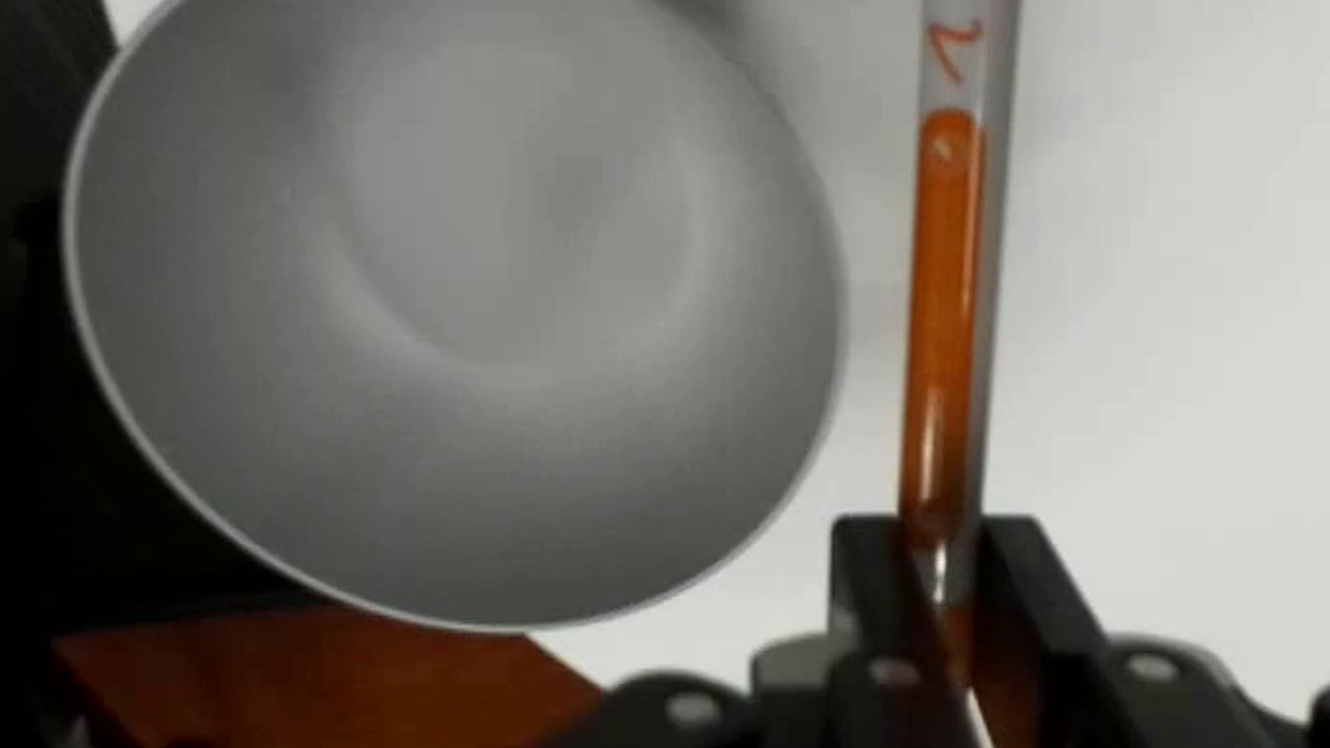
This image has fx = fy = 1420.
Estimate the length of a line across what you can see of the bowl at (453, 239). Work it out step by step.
Actual span ~ 17.1 cm
Opposite edges: (126, 47), (782, 498)
Span in the image = sqrt((782 - 126)**2 + (498 - 47)**2) = 796 px
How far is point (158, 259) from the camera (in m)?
0.345
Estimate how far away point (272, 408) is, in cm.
37.4
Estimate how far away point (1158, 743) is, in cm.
11.4
